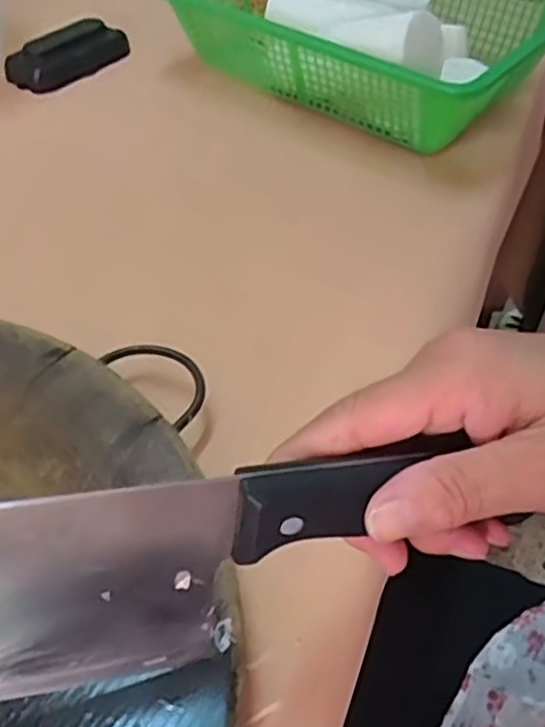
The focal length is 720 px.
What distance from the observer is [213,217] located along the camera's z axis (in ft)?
2.074

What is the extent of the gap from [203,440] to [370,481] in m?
0.159

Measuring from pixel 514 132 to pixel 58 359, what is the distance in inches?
17.17

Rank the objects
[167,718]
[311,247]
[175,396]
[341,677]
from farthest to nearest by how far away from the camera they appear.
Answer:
1. [311,247]
2. [175,396]
3. [341,677]
4. [167,718]

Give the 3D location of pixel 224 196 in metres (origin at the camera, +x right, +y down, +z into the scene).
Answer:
(-0.041, -0.143, 0.618)

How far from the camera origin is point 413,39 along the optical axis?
52.2 centimetres

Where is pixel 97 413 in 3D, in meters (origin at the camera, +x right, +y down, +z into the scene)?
(-0.077, 0.022, 0.320)

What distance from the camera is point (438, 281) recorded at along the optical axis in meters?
0.628

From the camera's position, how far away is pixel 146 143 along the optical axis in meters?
0.633

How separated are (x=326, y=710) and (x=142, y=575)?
0.112 m

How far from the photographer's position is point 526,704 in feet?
1.277

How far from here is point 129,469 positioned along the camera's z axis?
0.987 feet

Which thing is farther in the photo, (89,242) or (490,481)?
(89,242)

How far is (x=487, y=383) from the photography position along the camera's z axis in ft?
0.666

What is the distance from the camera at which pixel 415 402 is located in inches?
8.24

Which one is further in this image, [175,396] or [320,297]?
[320,297]

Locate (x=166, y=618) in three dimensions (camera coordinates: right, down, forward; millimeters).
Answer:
(-33, 80, 225)

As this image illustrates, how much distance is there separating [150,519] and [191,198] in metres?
0.466

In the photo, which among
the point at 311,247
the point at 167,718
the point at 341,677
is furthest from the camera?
the point at 311,247

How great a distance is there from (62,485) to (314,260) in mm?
394

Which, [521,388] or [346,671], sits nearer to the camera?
[521,388]

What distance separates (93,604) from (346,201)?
1.464ft

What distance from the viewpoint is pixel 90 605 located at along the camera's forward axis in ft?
0.696
